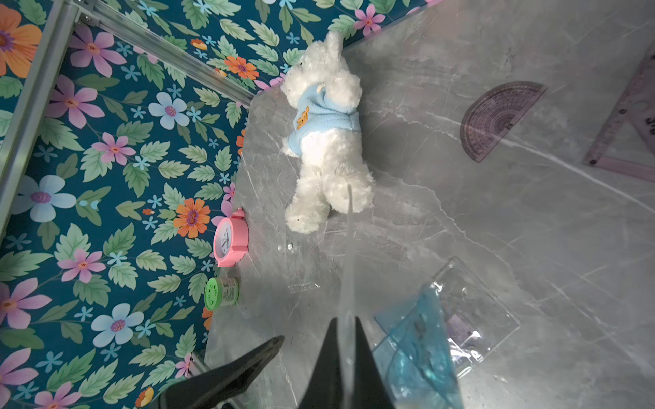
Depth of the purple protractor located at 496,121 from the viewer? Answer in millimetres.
280 mm
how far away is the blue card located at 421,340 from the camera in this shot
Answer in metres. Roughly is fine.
0.29 m
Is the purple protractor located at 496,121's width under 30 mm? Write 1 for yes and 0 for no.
0
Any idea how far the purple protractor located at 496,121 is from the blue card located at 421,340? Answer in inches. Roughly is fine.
11 in
